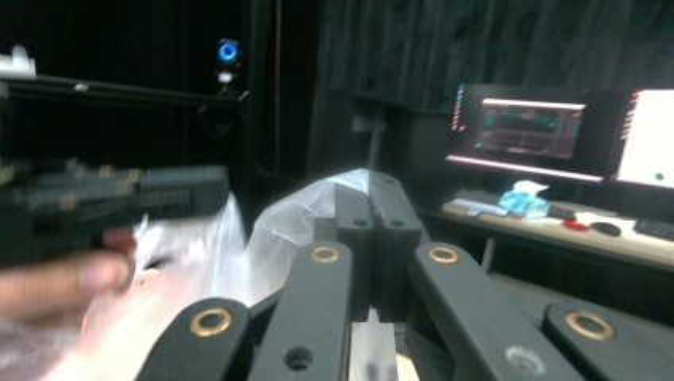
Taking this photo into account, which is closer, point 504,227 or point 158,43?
point 504,227

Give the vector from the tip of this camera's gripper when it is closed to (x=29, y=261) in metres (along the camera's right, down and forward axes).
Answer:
(-0.122, 0.020, 0.014)

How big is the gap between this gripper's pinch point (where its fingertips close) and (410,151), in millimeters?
2013

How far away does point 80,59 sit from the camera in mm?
1101

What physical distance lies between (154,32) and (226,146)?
20.04 inches

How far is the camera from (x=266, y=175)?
1.50 m

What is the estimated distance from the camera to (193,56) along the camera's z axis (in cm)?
136.1

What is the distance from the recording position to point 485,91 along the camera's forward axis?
148.7cm

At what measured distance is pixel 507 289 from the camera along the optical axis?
1548 millimetres

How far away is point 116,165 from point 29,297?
4.141ft

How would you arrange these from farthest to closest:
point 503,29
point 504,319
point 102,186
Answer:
point 503,29 > point 102,186 > point 504,319

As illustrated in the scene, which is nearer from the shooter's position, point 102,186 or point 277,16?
point 102,186

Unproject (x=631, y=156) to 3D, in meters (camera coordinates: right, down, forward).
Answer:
(1.056, -0.121, 1.226)

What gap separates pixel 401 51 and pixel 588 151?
112.9 centimetres

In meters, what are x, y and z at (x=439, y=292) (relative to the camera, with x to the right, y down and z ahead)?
(0.018, 0.018, 0.061)

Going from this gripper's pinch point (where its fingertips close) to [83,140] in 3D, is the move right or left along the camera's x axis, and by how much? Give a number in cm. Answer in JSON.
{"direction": "left", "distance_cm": 82.4}

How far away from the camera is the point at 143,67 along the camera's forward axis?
4.084 ft

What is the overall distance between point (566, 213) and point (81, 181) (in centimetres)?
144.7

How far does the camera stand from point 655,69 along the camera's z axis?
1.47 m

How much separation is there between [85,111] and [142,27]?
37.1 cm

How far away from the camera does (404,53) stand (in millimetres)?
2001

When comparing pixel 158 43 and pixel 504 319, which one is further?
pixel 158 43

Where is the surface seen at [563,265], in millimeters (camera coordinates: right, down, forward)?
(945, 316, 1429)

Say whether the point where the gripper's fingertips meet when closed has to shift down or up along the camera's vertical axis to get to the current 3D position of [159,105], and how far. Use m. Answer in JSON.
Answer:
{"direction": "up", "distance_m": 0.315}

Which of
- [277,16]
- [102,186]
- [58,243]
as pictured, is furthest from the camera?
[277,16]

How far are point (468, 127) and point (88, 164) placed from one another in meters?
1.48

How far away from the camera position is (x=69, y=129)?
1066 mm
